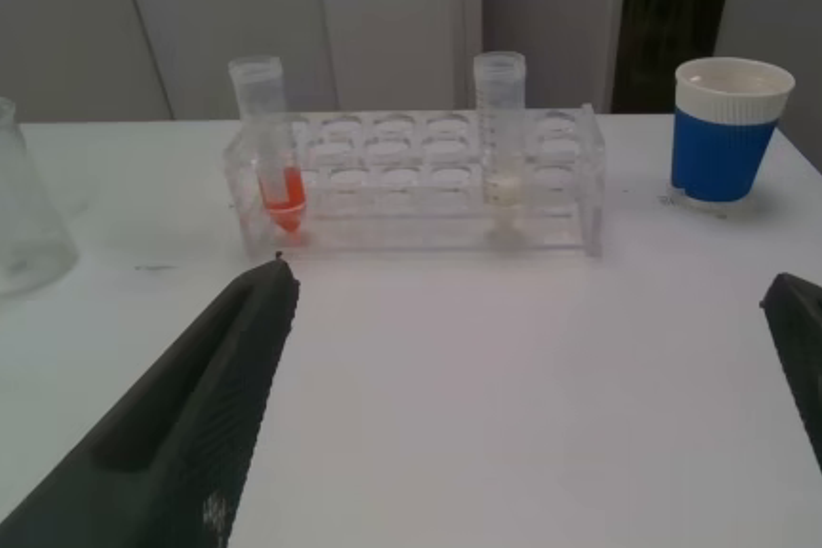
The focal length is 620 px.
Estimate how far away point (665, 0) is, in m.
2.63
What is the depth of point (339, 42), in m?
1.27
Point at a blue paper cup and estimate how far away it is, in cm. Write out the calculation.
Position in the image: (722, 174)
Endpoints: (729, 203), (736, 57)
Size in the image = √((736 - 729)² + (203 - 57)²) = 146 px
True size ≈ 10.6 cm
Distance from the camera = focal length · true size / size in the image = 620 · 10.6 / 146 = 45.0 cm
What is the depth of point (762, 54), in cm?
144.4
